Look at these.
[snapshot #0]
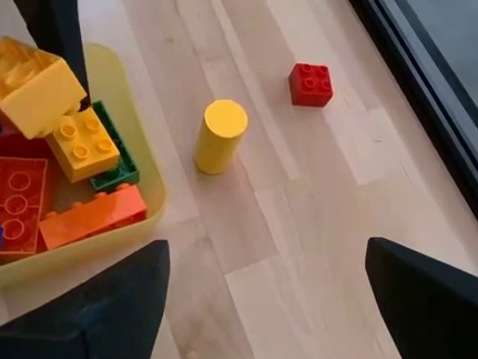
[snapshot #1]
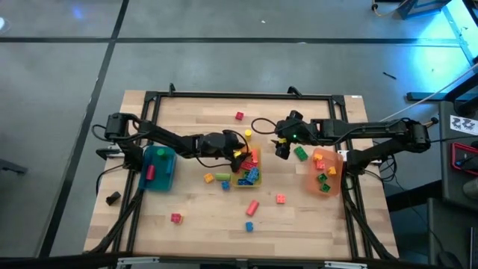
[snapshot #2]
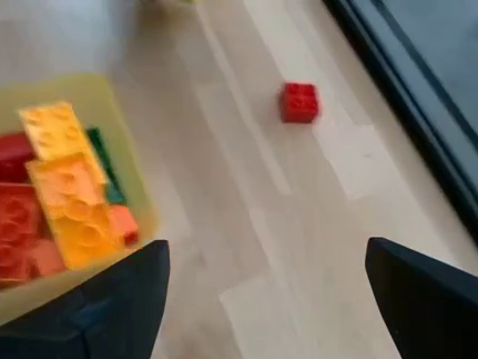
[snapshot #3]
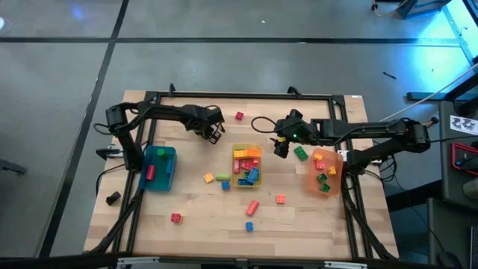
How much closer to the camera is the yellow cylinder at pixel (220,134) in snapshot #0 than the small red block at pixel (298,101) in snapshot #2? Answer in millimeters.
90 millimeters.
